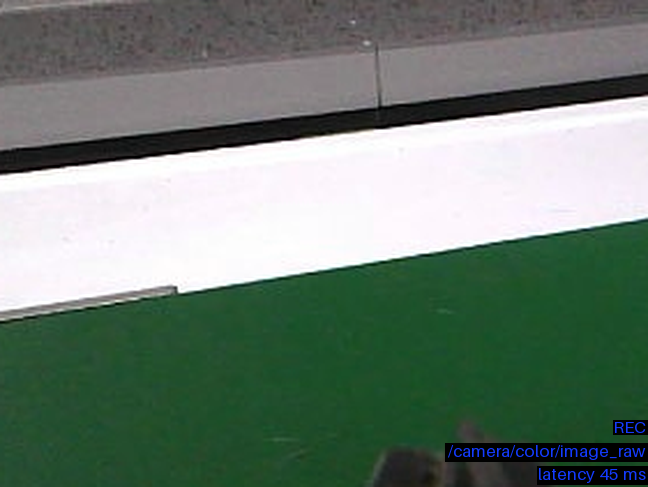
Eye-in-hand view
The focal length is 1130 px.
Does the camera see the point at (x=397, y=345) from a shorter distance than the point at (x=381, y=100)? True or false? True.
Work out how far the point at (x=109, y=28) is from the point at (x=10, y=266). Roughly 13 cm.
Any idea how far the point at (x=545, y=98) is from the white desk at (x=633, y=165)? Roughly 7 cm.
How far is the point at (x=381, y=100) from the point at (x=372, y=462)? Roughly 30 cm.
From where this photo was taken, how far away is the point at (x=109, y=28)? Roughly 59 cm.
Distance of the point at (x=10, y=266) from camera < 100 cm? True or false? True.
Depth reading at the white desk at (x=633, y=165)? Roughly 59 cm.
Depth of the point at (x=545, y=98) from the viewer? Roughly 64 cm.
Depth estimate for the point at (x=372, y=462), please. Roughly 38 cm.
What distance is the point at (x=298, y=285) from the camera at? Roughly 45 cm.
